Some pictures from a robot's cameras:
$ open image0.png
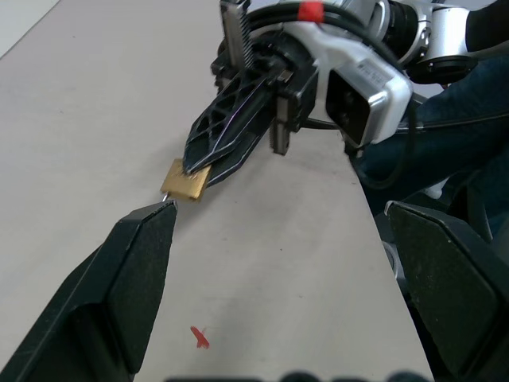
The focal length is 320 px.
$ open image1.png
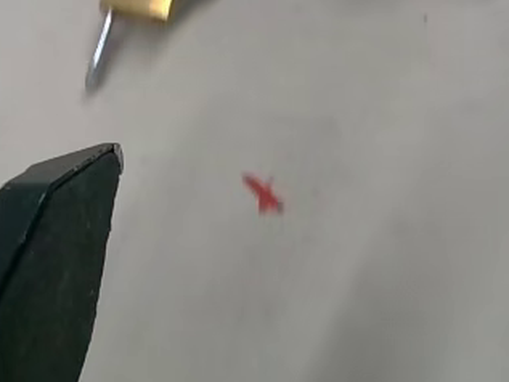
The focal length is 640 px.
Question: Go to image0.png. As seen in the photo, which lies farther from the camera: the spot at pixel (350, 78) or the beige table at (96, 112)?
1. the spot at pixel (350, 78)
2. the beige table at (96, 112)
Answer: 2.

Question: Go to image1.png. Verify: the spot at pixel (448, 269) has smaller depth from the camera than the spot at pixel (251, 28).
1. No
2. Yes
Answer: 2.

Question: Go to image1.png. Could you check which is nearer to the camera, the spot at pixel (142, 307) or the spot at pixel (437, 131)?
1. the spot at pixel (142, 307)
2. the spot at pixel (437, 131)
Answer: 1.

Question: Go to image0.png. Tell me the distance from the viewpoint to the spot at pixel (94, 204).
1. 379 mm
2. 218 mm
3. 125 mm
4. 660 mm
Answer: 2.

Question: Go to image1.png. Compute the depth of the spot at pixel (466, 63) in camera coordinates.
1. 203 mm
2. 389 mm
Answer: 1.

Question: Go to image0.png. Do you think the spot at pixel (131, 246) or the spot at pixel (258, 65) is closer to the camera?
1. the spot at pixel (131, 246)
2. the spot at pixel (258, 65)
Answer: 1.

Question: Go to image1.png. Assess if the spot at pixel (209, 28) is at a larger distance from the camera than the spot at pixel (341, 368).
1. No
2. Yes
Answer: 2.

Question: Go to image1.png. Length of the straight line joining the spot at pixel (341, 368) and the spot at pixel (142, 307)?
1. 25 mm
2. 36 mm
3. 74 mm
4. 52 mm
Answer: 4.

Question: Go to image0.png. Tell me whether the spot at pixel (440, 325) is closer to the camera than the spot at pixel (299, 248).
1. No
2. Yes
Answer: 2.

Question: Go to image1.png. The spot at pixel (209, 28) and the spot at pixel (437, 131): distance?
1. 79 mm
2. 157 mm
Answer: 1.

